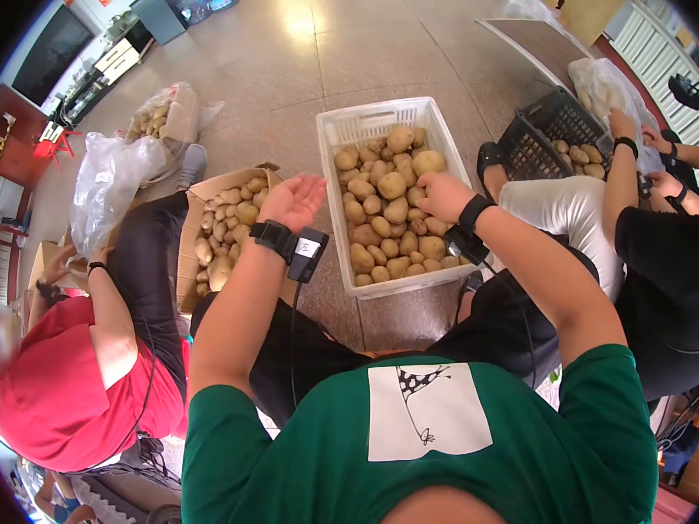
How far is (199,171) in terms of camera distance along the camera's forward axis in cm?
82.5

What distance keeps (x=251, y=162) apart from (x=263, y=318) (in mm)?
812

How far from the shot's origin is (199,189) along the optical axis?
72.8 cm

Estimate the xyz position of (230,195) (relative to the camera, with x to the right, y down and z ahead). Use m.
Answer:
(-0.366, -0.208, 0.752)

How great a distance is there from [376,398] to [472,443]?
4.52 inches

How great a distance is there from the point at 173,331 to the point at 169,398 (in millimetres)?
165

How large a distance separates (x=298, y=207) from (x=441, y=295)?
52.9 centimetres

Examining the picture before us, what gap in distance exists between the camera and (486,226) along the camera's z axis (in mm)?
320

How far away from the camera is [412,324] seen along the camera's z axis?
29.45 inches

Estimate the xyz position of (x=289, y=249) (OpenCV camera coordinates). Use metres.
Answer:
(-0.077, -0.017, 0.341)

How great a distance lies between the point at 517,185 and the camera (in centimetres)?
55.0

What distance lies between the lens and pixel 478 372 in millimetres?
266

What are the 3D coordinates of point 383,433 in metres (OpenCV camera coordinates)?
(0.031, 0.164, 0.217)

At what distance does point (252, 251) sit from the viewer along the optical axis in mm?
326

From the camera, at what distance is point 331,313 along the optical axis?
0.783m

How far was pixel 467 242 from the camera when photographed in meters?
0.351

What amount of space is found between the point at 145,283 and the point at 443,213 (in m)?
0.615

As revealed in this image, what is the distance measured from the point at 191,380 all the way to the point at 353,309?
1.824 ft
